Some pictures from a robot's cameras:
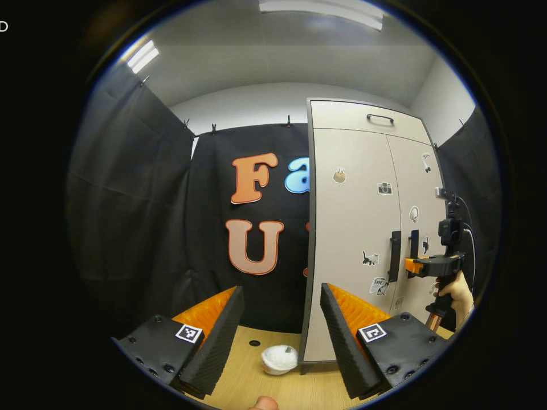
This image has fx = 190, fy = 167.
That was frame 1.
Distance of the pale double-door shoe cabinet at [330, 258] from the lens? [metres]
Relative to the camera, the pale double-door shoe cabinet at [330, 258] sits at a depth of 0.422 metres.

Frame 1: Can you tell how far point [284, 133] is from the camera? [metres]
Seen from the camera, point [284, 133] lies at a depth of 1.153 metres.

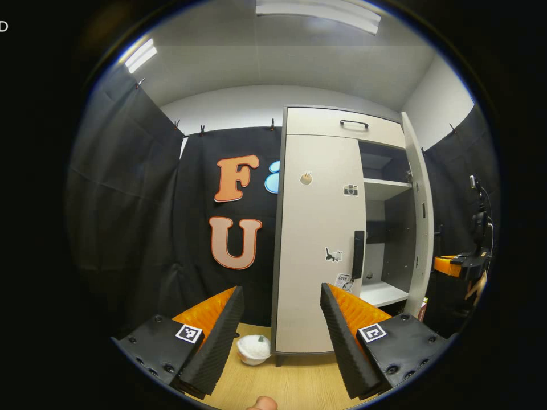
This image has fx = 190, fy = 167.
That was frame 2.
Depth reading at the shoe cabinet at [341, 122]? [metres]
The scene depth at the shoe cabinet at [341, 122] is 0.547 metres.

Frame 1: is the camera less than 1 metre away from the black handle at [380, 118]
Yep.

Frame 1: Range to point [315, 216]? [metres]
The estimated depth of point [315, 216] from the camera is 0.459 metres.

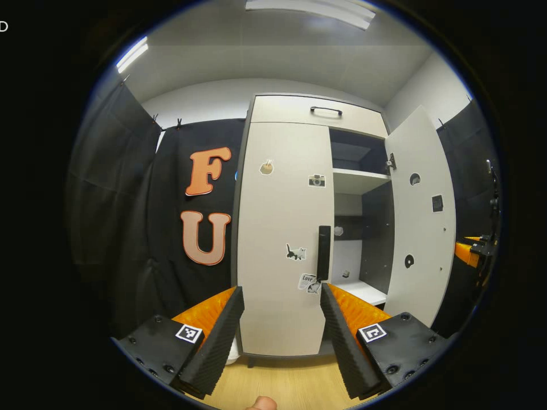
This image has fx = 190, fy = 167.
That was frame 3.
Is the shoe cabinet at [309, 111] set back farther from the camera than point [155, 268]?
Nope.

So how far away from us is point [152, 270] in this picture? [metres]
The z-distance from the camera to point [152, 270] is 1.084 metres.

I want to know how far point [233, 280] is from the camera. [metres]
The distance from the camera to point [233, 280] is 0.439 metres.

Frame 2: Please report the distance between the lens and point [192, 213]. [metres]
As far as I can tell, point [192, 213] is 1.231 metres from the camera.

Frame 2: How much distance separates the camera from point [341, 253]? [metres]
From where the picture was taken, point [341, 253] is about 0.460 metres away.

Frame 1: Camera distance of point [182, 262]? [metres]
Point [182, 262] sits 1.189 metres from the camera.

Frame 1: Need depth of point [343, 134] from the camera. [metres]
The depth of point [343, 134] is 0.487 metres.

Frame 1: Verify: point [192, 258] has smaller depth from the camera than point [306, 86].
Yep.

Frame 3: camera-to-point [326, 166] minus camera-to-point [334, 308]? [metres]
Compared with point [334, 308], point [326, 166] is farther from the lens by 0.364 metres.

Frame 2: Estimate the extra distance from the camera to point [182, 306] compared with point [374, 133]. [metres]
The distance from the camera to point [182, 306] exceeds that to point [374, 133] by 0.617 metres.

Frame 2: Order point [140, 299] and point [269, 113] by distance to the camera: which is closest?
Looking at point [140, 299] and point [269, 113], the camera sits closer to point [140, 299].

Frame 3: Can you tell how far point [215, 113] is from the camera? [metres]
The distance between the lens and point [215, 113] is 1.540 metres.

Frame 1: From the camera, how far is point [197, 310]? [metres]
Along the camera's viewing axis, point [197, 310] is 0.098 metres out.

